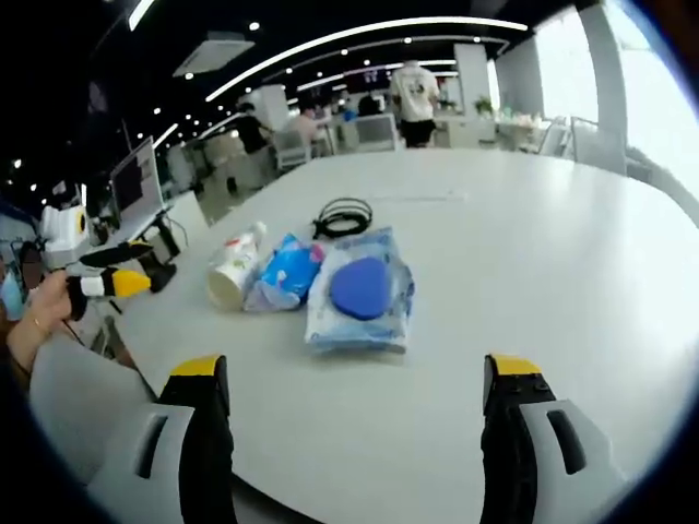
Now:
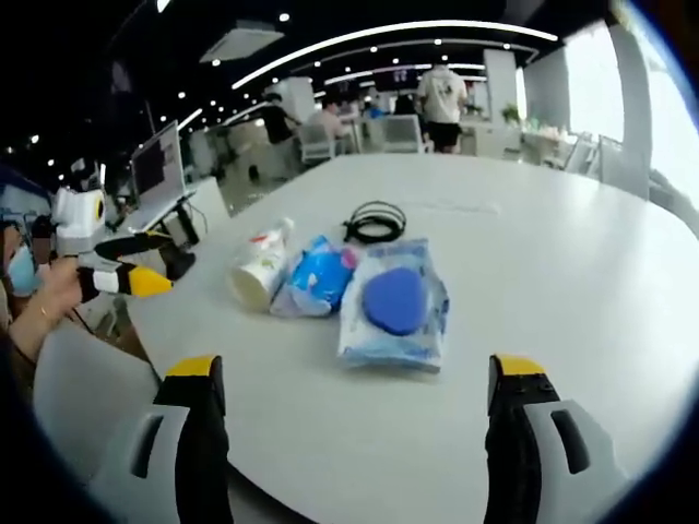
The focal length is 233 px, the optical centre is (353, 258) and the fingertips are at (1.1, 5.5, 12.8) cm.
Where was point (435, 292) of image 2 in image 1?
[400, 276]
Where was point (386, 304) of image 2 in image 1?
[352, 291]
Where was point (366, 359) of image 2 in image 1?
[332, 344]
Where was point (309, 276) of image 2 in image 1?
[278, 272]
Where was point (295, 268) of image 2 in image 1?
[267, 267]
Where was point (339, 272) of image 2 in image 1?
[308, 266]
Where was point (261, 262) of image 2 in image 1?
[233, 263]
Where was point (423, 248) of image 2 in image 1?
[387, 236]
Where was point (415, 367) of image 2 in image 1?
[380, 348]
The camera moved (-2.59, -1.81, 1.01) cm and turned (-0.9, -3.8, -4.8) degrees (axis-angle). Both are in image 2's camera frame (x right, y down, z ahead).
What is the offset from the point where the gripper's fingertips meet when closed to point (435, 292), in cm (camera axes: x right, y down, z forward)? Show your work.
Same point in image 1: (400, 276)
Lens distortion: too large to triangulate
Depth by eye ≈ 28.1 cm
Right of the camera ≈ 10.4 cm
Down from the camera ≈ 4.3 cm
Offset = (right, down, depth) − fingertips = (10.4, 4.3, 28.1) − (1.1, 5.5, 12.8) = (9.3, -1.2, 15.3) cm
Between the fingers? no
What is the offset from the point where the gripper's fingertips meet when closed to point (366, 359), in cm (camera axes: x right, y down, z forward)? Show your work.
Same point in image 1: (332, 344)
Lens distortion: too large to triangulate
Depth by eye ≈ 20.3 cm
Right of the camera ≈ 1.2 cm
Down from the camera ≈ 9.5 cm
Offset = (right, down, depth) − fingertips = (1.2, 9.5, 20.3) − (1.1, 5.5, 12.8) = (0.1, 4.0, 7.5) cm
Between the fingers? no
